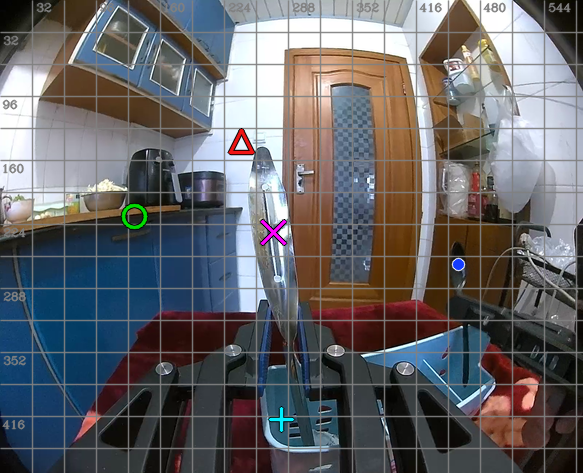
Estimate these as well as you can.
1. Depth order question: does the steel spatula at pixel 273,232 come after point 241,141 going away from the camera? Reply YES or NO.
NO.
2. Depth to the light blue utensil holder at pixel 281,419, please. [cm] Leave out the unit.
12.8
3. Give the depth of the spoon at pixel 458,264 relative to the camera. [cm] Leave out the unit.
14.0
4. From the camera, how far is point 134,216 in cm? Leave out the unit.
53.2
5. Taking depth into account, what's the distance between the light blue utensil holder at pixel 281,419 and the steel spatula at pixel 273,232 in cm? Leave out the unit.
13.1
